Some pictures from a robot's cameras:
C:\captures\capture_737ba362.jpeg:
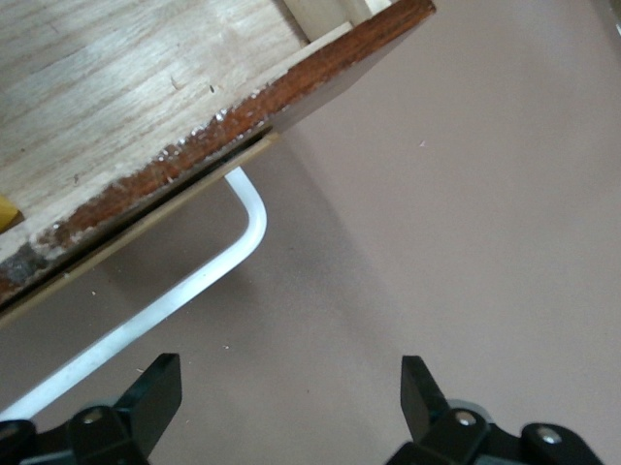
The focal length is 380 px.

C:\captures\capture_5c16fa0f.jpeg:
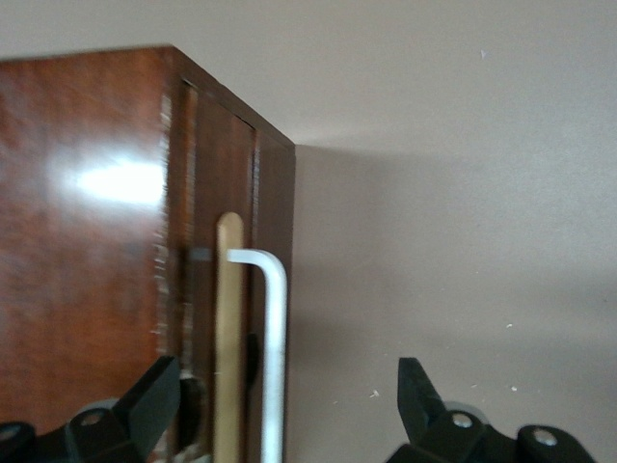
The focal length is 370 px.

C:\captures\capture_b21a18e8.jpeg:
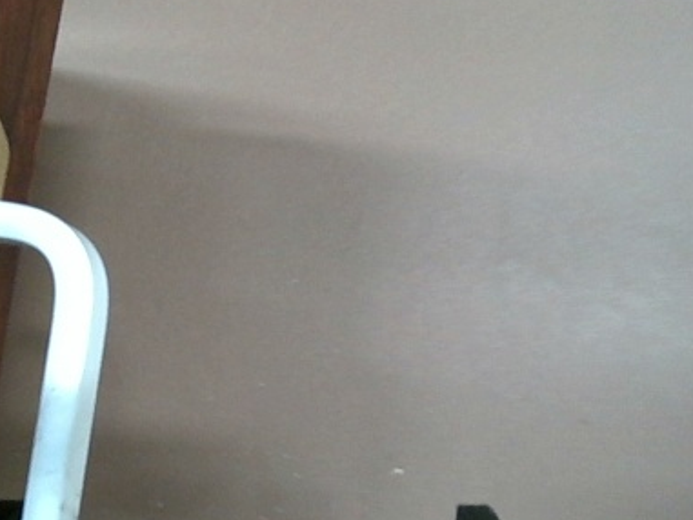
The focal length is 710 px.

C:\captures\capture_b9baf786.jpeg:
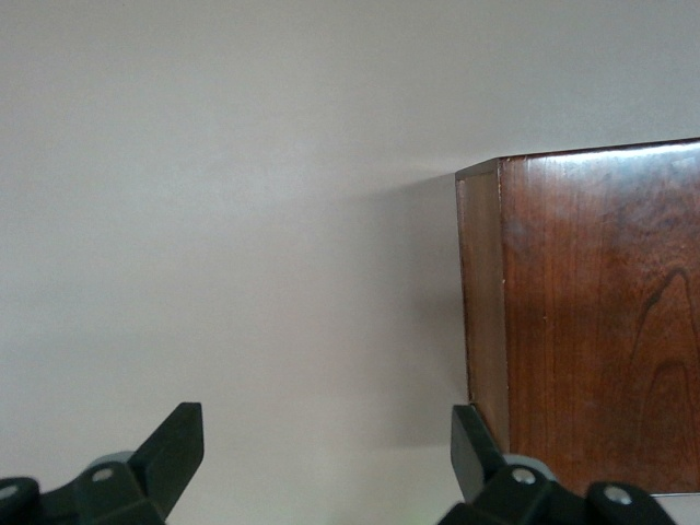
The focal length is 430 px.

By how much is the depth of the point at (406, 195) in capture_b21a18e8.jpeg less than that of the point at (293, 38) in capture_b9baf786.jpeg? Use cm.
26.7 centimetres
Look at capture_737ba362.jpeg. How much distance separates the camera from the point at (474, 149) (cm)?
about 35.1 centimetres
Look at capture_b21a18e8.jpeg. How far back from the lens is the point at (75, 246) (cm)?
about 14.3 centimetres
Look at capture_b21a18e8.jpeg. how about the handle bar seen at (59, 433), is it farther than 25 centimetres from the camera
no
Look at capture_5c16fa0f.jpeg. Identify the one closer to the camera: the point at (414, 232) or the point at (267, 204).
the point at (267, 204)
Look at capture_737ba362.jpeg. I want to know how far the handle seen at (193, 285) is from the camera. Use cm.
about 15.1 centimetres
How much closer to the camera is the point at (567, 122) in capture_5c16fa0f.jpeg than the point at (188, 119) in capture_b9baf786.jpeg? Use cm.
28.0 centimetres
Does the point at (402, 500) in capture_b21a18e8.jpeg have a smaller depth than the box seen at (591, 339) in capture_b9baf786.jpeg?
yes
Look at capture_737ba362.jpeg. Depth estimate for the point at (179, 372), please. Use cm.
about 15.5 centimetres
